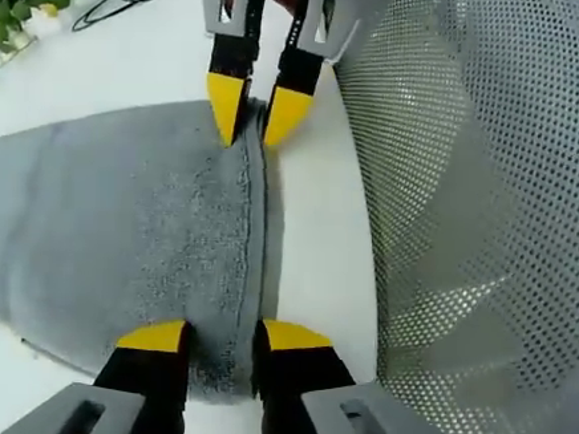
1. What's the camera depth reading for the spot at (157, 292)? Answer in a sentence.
The z-distance from the camera to the spot at (157, 292) is 0.120 metres.
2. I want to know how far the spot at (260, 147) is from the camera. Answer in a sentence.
In this image, the depth of the spot at (260, 147) is roughly 0.165 metres.
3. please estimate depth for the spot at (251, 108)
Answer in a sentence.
The camera is separated from the spot at (251, 108) by 0.174 metres.
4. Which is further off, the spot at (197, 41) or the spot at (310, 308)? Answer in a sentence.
In this photo, of the spot at (197, 41) and the spot at (310, 308), the more distant one is the spot at (197, 41).
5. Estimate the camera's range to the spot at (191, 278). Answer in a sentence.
Along the camera's viewing axis, the spot at (191, 278) is 0.125 metres out.
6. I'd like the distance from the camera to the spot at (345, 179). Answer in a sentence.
From the lens, the spot at (345, 179) is about 0.167 metres away.
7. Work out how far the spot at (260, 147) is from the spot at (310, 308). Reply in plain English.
Straight-line distance, the spot at (260, 147) to the spot at (310, 308): 0.096 metres.
